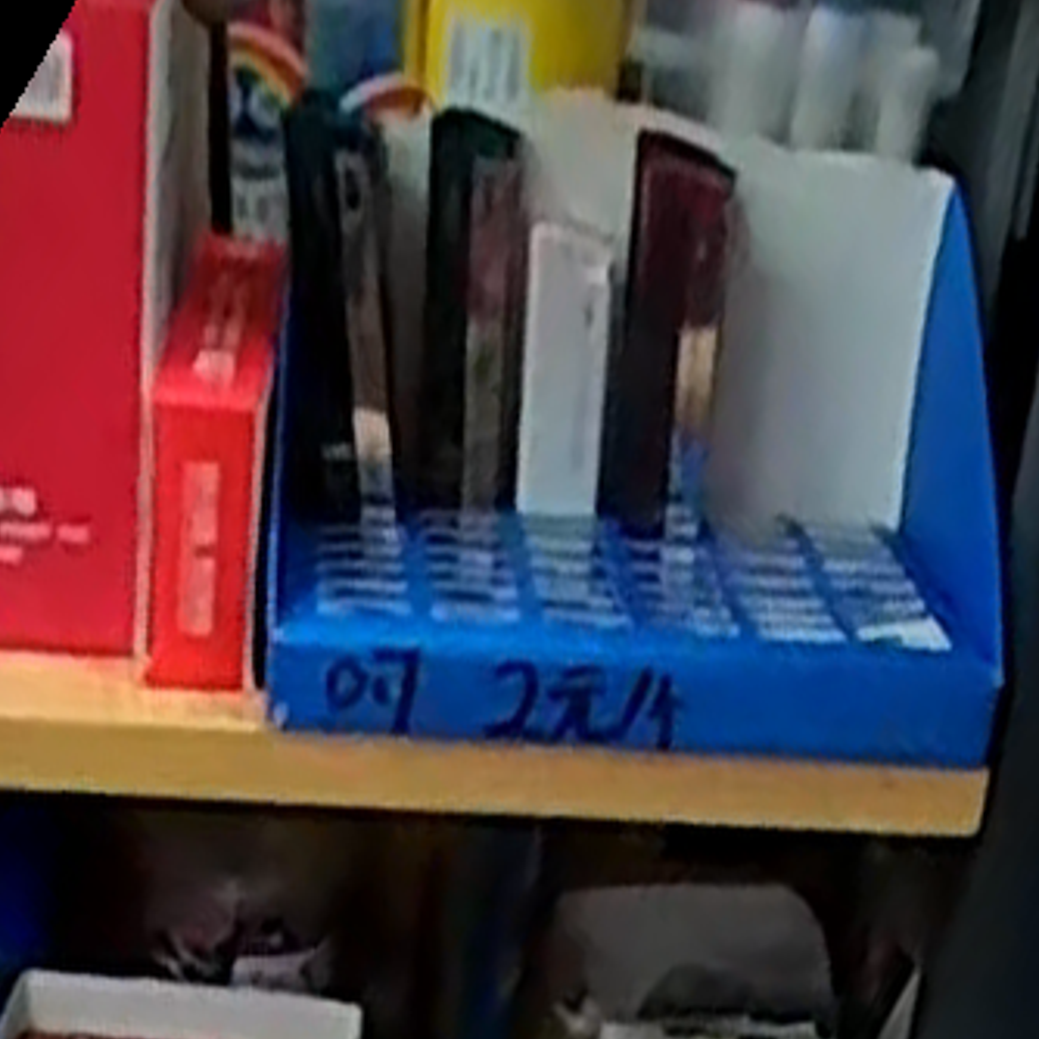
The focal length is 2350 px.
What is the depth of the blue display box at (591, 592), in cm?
55.8
